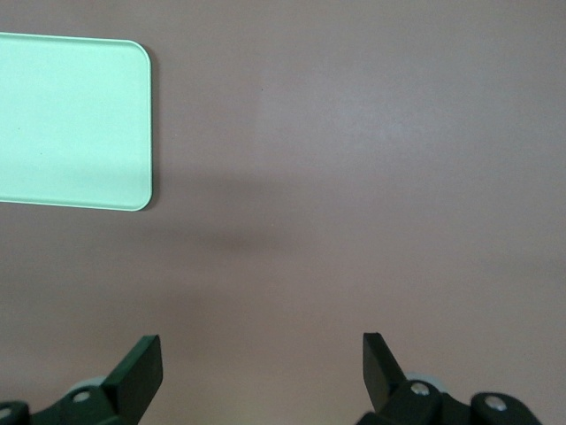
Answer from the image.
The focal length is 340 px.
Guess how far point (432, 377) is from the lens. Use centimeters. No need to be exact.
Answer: 61 centimeters
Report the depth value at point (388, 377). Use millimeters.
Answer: 113 millimeters
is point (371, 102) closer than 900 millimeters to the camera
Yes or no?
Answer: yes
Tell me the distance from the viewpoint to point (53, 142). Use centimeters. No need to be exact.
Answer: 56 centimeters
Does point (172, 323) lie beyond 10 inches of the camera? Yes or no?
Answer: yes
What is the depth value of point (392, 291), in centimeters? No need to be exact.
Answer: 59 centimeters
